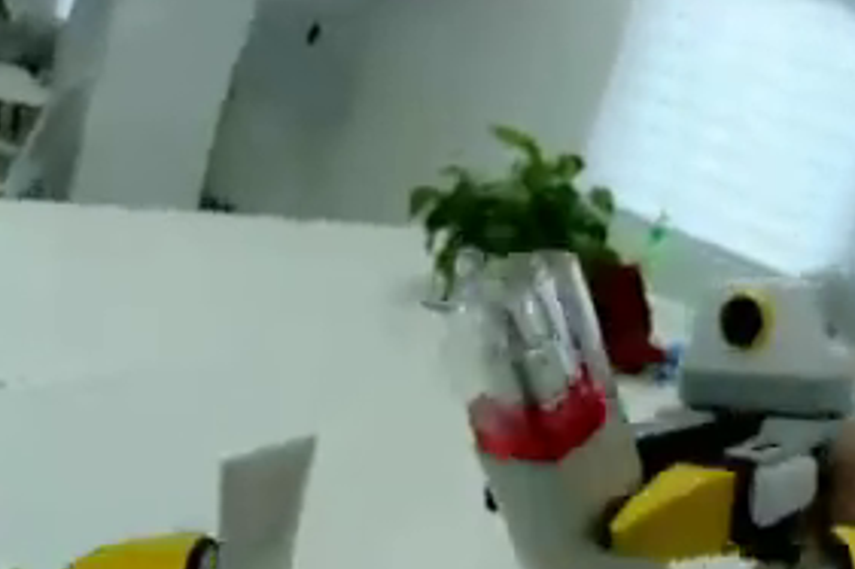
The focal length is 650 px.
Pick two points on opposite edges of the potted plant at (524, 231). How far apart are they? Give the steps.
True size ≈ 45.3 cm
Endpoints: (417, 187), (639, 279)
Apparent size = √((639 − 417)² + (279 − 187)²) = 240 px
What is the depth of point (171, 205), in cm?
291.0
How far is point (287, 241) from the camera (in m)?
1.271
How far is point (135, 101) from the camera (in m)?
2.524
